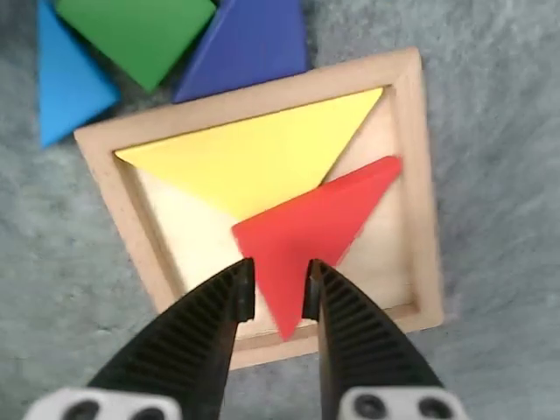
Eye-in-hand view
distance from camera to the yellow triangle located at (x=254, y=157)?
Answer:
About 0.155 m from the camera.
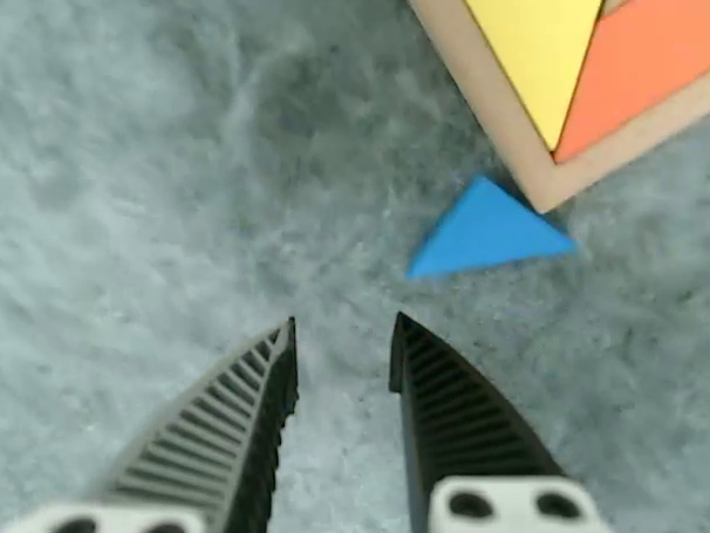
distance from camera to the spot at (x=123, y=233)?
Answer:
About 0.160 m from the camera.
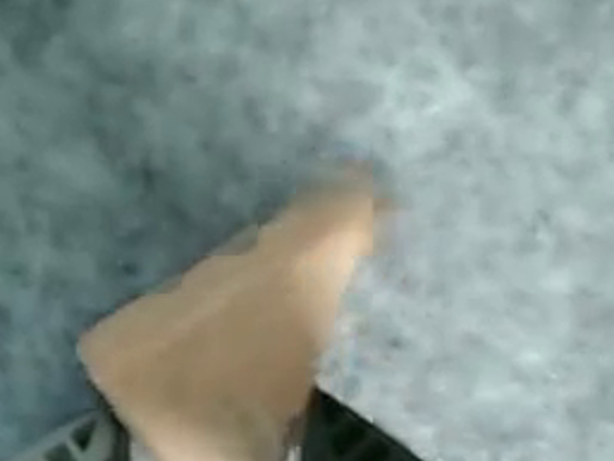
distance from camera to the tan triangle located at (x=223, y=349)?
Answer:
About 0.117 m from the camera.
